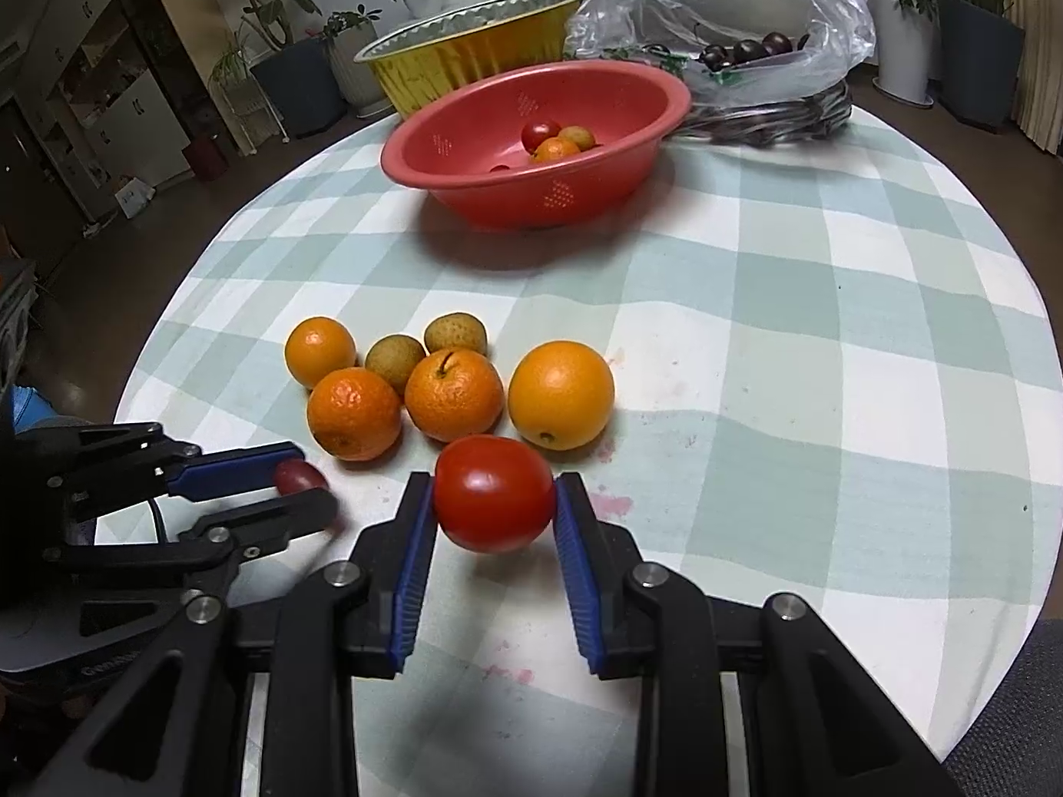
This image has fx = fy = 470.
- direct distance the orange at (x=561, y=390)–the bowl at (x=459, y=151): 0.242 m
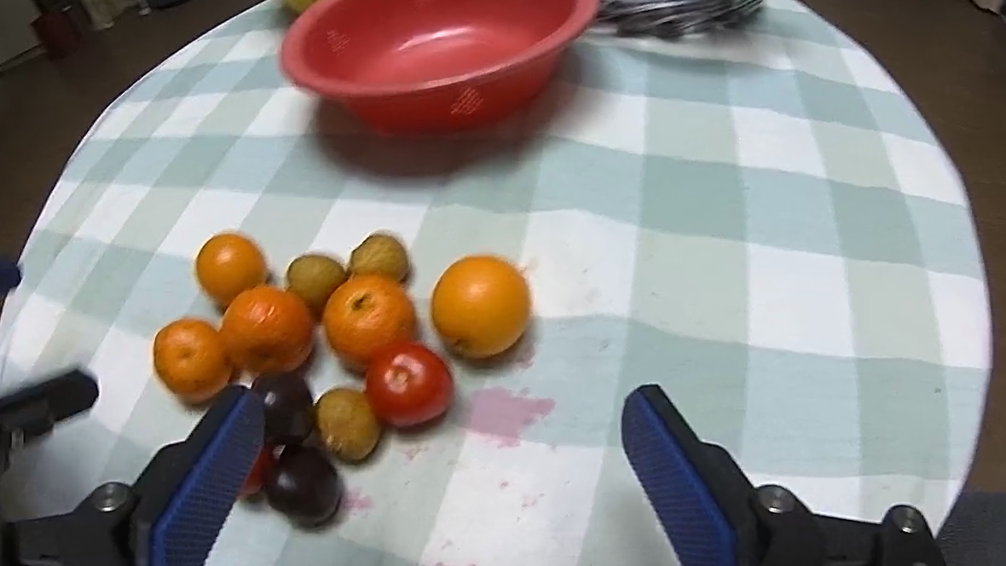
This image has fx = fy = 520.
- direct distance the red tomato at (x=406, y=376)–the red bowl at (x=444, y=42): 0.270 m
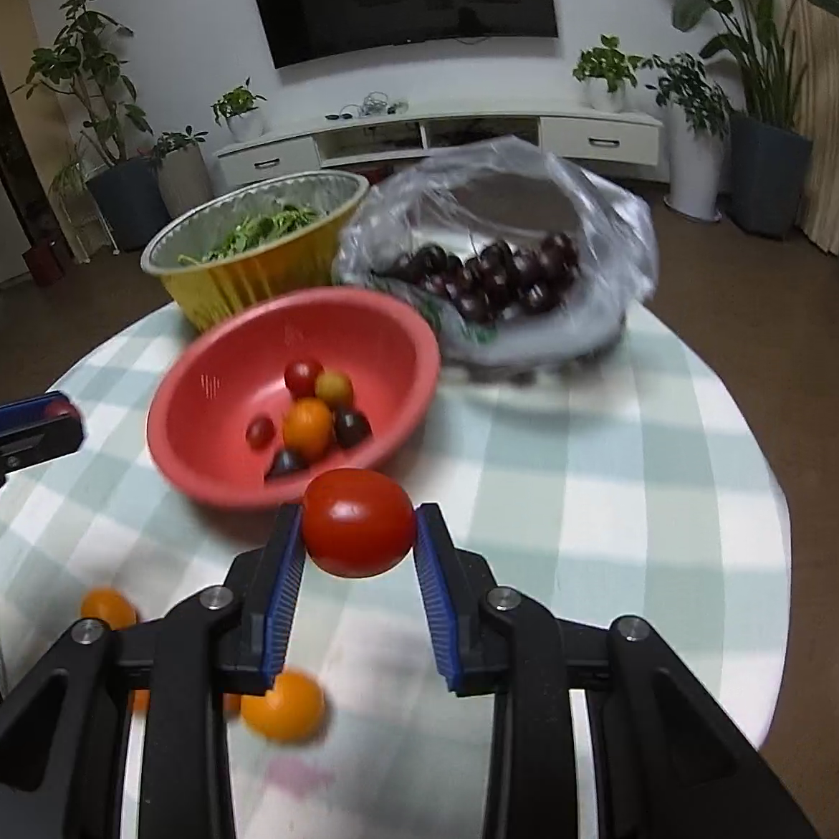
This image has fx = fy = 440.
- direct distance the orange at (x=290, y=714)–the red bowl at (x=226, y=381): 0.246 m
